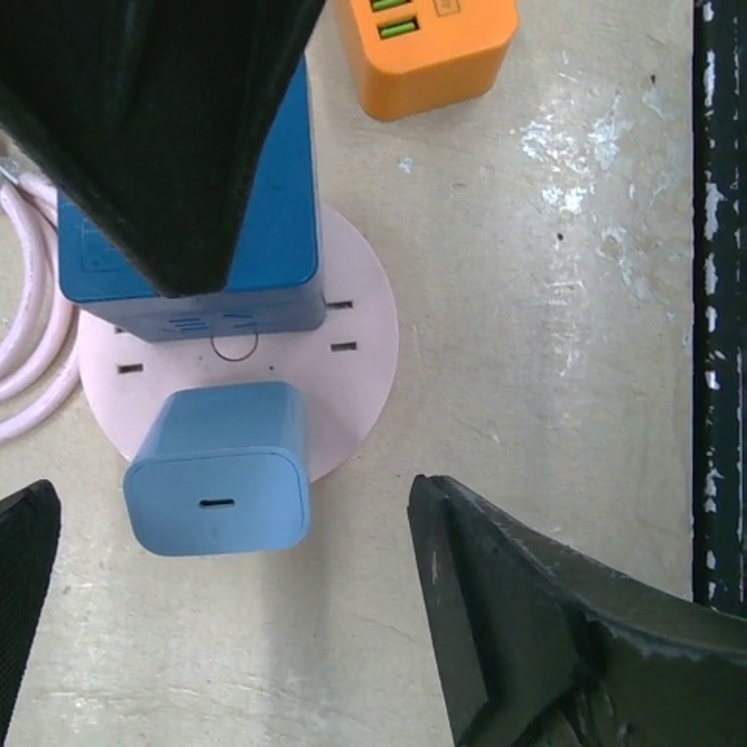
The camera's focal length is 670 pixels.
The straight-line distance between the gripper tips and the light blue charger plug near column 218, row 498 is 7 millimeters.
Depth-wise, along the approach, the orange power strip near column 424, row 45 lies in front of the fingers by 133 millimeters.
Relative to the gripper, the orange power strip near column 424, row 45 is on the right.
